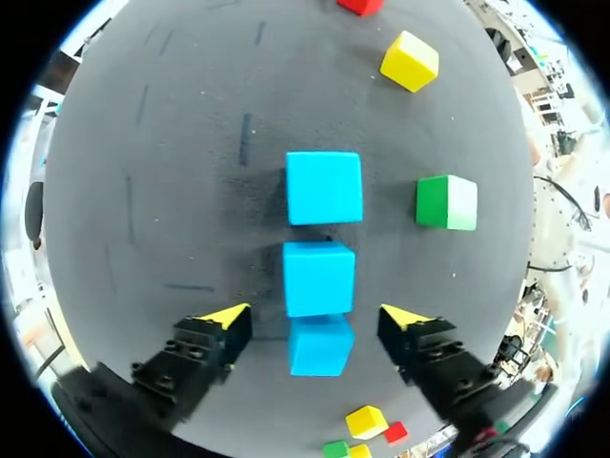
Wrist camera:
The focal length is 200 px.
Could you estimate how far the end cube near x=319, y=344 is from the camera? The depth is 0.089 m.
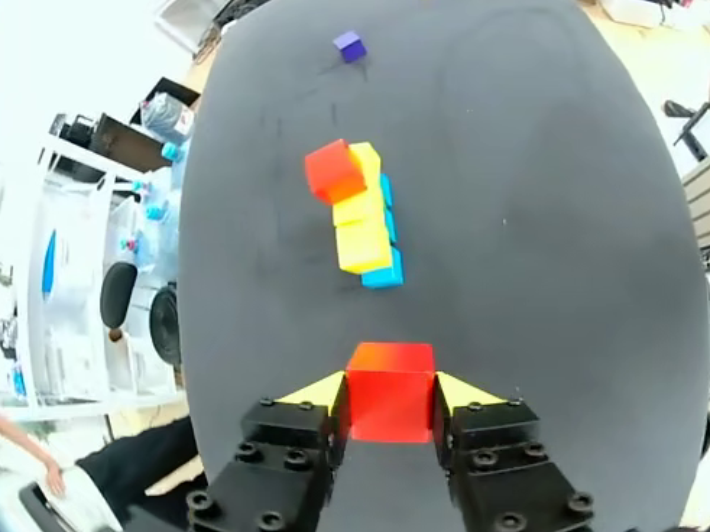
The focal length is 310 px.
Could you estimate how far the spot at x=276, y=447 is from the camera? The depth is 0.066 m.
